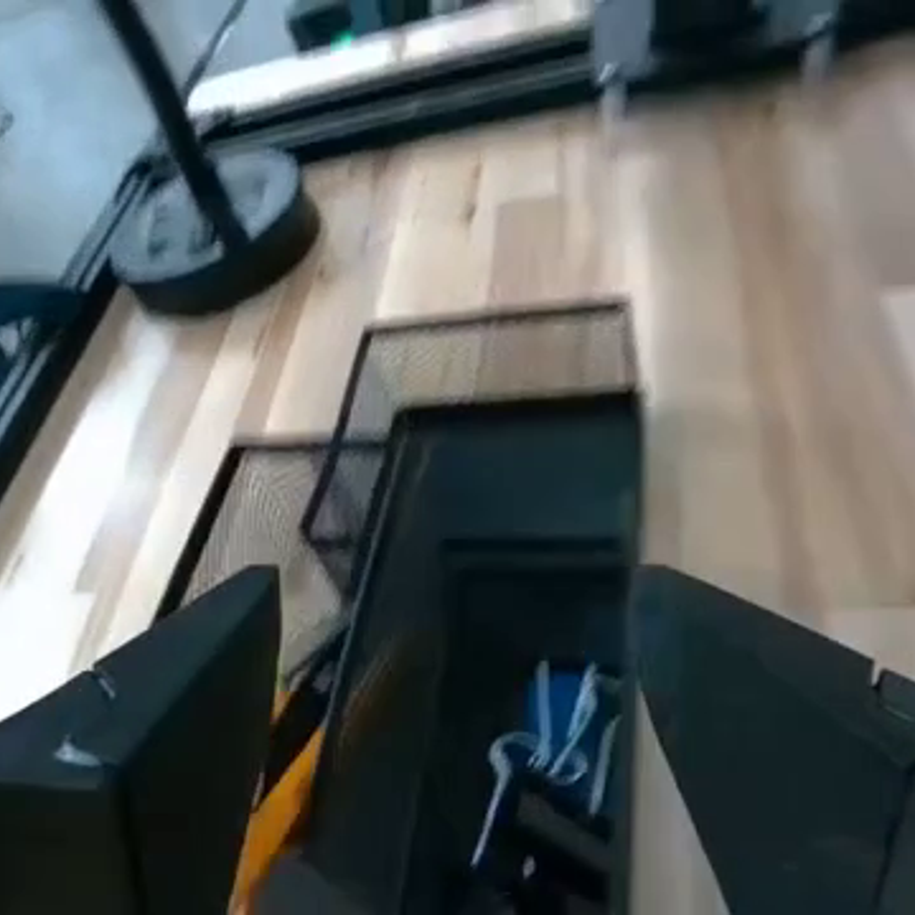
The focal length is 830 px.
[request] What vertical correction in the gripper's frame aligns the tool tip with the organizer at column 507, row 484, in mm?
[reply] 63 mm down
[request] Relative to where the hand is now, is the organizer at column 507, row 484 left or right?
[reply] Right
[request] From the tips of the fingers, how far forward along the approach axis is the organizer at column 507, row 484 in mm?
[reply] Approximately 207 mm
